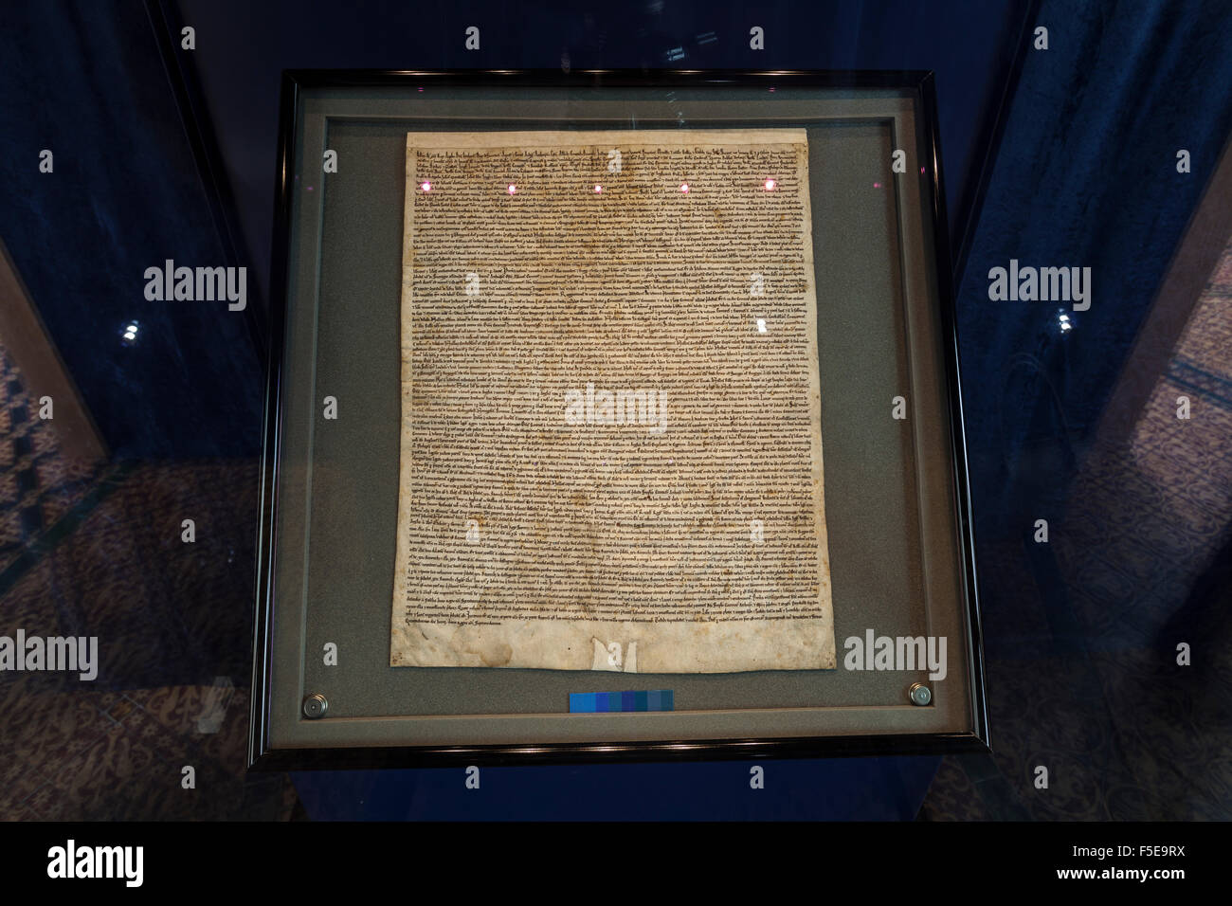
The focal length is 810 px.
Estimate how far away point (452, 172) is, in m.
0.679
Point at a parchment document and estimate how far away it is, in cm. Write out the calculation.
Pixel: (611, 403)
Edge pixels: (604, 134), (619, 669)
Size in pixels = √((619 - 604)² + (669 - 134)²) = 535 px
Physical size ≈ 43.8 cm
Distance = focal length · physical size / size in pixels = 810 · 43.8 / 535 = 66.3 cm
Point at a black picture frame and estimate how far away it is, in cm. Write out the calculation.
Pixel: (600, 749)
Edge pixels: (255, 594), (951, 304)
Size in pixels = √((951 - 255)² + (594 - 304)²) = 754 px
Physical size ≈ 60.1 cm
Distance = focal length · physical size / size in pixels = 810 · 60.1 / 754 = 64.6 cm
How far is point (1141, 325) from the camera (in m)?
0.746
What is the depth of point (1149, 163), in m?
0.736
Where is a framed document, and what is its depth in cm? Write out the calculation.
Pixel: (610, 422)
Edge pixels: (270, 397), (960, 451)
Size in pixels = √((960 - 270)² + (451 - 397)²) = 692 px
Physical size ≈ 56.4 cm
Distance = focal length · physical size / size in pixels = 810 · 56.4 / 692 = 66.0 cm
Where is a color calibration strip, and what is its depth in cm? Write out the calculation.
Pixel: (620, 701)
Edge pixels: (570, 703), (672, 700)
Size in pixels = √((672 - 570)² + (703 - 700)²) = 102 px
Physical size ≈ 8.1 cm
Distance = focal length · physical size / size in pixels = 810 · 8.1 / 102 = 64.3 cm
